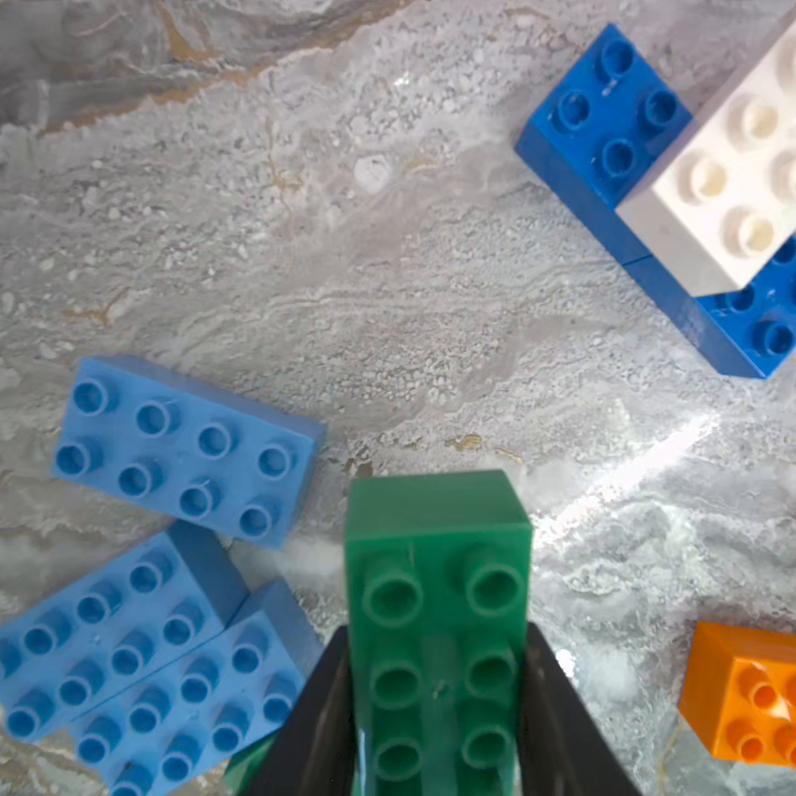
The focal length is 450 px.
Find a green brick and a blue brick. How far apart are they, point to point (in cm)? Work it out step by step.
Green brick: at (436, 532), depth ≈ 7.0 cm
Blue brick: at (166, 440), depth ≈ 11.9 cm
Difference in the image plane ≈ 7.3 cm
Depth difference = 11.9 - 7.0 = 4.9 cm
Distance = √(difference in the image plane² + depth difference²) = √(7.3² + 4.9²) = 8.8 cm
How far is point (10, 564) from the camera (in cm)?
13.9
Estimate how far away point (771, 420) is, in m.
0.149
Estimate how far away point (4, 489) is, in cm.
13.7
